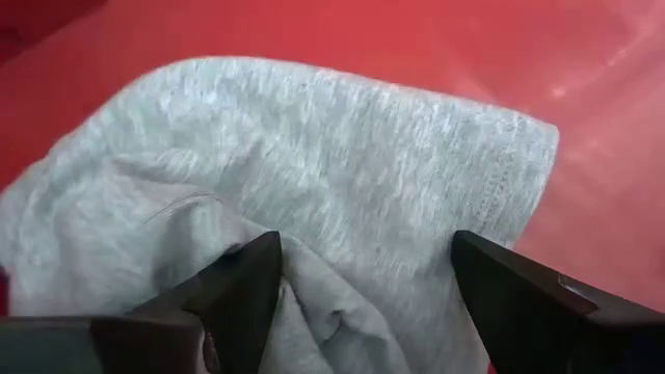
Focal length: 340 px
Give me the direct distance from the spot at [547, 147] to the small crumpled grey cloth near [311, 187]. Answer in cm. Somewhere around 8.1 cm.
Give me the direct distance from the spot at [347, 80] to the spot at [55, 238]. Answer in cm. Somewhere around 11.1 cm.
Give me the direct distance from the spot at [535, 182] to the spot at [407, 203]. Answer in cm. Somewhere around 4.2 cm.
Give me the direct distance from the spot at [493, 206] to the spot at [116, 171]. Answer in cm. Somewhere around 12.6 cm.
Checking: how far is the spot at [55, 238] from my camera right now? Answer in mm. Roughly 108 mm.
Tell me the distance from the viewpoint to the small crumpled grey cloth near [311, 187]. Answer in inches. I'd estimate 4.6 in.
